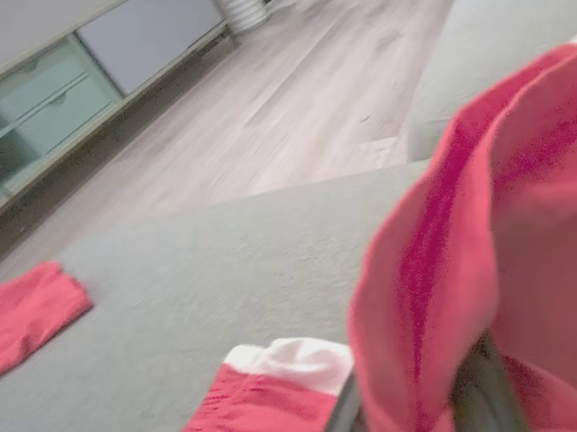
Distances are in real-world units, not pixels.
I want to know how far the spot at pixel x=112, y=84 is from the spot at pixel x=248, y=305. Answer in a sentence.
The estimated distance from the spot at pixel x=248, y=305 to the spot at pixel x=112, y=84 is 235 cm.
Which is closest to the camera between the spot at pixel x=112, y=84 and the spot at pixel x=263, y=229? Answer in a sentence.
In the comparison between the spot at pixel x=112, y=84 and the spot at pixel x=263, y=229, the closer to the camera is the spot at pixel x=263, y=229.
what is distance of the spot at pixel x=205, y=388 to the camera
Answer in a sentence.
From the viewpoint of this photo, the spot at pixel x=205, y=388 is 30 cm away.
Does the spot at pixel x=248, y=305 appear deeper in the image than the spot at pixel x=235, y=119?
No.
